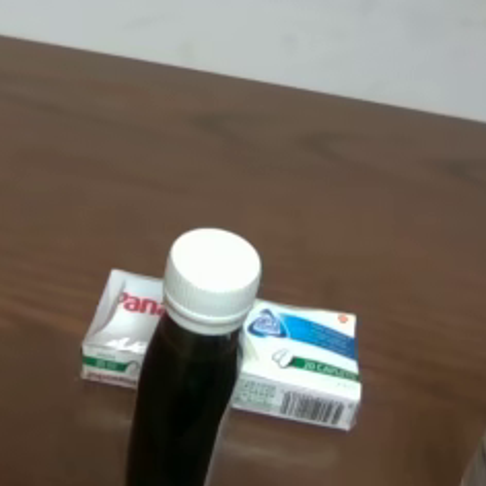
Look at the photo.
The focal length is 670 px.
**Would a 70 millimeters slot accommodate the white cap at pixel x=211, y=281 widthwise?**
Yes.

